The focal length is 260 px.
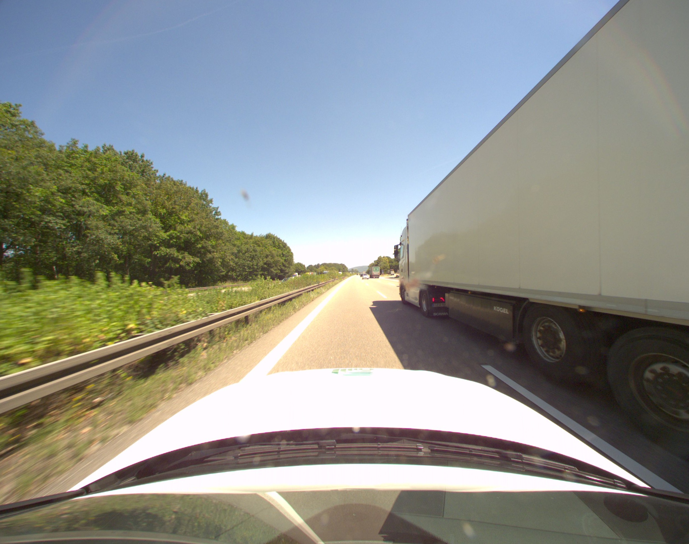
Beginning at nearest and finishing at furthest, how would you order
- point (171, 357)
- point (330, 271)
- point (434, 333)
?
point (171, 357) < point (434, 333) < point (330, 271)

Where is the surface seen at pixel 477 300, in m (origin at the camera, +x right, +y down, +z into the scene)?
(2.64, 0.61, 5.32)

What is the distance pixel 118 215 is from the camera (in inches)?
1338

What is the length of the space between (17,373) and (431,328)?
701 cm

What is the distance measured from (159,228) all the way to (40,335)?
38.9 meters

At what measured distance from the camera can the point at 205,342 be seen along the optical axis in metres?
5.24

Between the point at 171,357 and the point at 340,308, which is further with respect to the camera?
the point at 340,308

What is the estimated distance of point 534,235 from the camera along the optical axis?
353 cm

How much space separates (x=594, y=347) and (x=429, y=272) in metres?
5.40

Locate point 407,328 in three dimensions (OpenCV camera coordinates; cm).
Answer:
(158, 157, 703)

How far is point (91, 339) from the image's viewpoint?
3.02m

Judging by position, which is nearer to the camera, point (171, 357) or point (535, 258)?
point (535, 258)

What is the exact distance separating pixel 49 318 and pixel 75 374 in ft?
2.18

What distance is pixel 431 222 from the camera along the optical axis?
313 inches

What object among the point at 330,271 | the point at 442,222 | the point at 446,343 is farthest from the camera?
the point at 330,271

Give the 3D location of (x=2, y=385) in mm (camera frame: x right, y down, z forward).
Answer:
(-2868, 935, 2134)

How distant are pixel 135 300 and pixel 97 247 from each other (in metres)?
32.3

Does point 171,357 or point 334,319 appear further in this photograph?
point 334,319

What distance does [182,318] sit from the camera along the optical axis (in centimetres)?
479

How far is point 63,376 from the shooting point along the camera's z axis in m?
2.61

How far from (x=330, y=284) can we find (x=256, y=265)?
44.9 metres

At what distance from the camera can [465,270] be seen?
5653mm

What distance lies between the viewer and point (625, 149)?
92.5 inches
